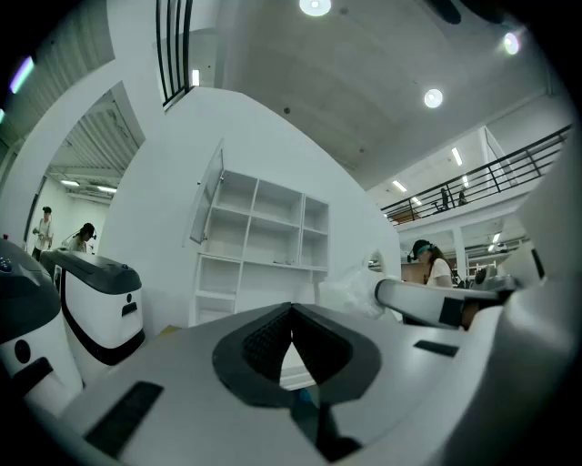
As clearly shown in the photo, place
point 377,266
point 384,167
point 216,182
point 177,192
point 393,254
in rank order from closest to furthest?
point 216,182
point 177,192
point 377,266
point 393,254
point 384,167

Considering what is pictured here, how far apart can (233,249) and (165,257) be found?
0.561 metres

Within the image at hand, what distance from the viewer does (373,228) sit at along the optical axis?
74.60 inches

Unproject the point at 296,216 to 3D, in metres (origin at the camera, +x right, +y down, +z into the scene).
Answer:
(0.058, -0.157, 1.200)

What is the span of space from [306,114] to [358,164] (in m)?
2.844

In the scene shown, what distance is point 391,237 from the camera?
210.6cm

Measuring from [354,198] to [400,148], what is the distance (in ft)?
13.709

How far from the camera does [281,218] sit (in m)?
1.327

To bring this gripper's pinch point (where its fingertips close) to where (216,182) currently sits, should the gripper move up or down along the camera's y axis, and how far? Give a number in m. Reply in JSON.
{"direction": "up", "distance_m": 0.407}

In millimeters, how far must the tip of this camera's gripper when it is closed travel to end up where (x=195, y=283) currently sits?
897

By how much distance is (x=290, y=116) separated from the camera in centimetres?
352.4

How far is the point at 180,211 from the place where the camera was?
95.7cm

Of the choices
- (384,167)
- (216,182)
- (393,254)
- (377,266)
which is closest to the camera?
(216,182)

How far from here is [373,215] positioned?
1983 mm

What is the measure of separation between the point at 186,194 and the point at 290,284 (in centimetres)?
123.4

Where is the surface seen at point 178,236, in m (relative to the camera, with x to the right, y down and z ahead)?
(-0.891, 0.018, 0.921)

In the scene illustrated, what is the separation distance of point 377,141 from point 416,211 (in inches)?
110.77

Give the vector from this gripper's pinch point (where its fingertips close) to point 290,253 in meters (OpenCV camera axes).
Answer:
(-0.006, 0.115, 1.060)

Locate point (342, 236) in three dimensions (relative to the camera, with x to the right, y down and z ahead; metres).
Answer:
(0.623, 0.028, 1.583)

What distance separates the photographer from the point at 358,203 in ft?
6.175

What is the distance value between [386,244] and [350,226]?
90.1cm

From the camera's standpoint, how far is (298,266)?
1027 mm

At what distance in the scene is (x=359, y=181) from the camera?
453.0cm

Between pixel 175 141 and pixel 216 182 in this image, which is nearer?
pixel 216 182

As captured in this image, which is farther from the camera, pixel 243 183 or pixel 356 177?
pixel 356 177

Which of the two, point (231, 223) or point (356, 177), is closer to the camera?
point (231, 223)

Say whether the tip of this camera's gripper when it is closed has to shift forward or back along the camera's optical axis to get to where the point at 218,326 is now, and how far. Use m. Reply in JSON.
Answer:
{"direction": "back", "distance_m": 0.044}
